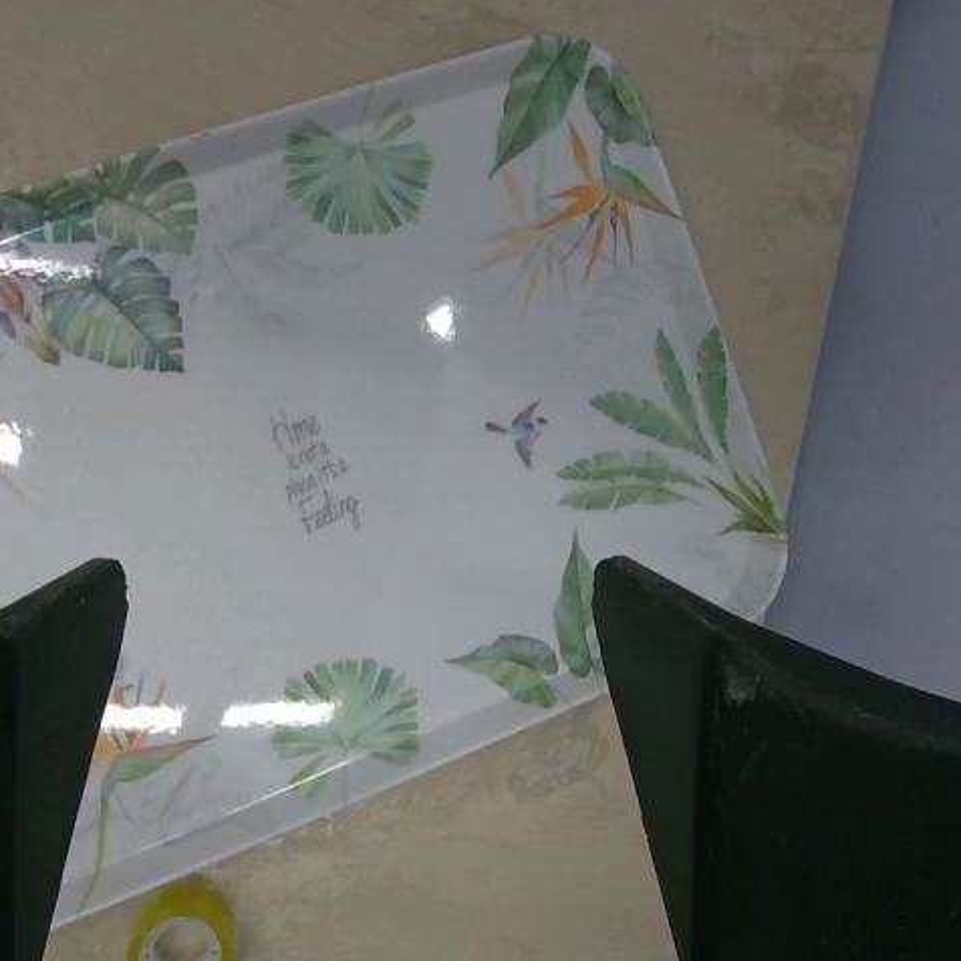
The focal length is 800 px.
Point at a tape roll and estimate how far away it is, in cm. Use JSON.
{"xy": [186, 911], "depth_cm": 35.6}
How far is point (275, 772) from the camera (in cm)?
37.0
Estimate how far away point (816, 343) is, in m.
0.419
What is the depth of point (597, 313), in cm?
39.4
